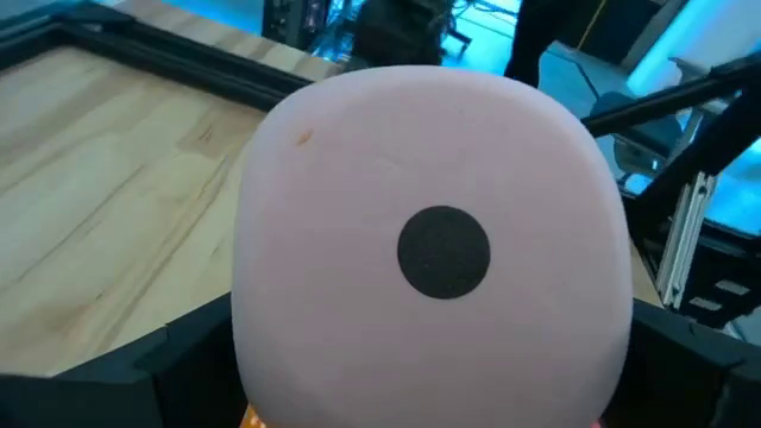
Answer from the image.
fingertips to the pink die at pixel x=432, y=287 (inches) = 1.8
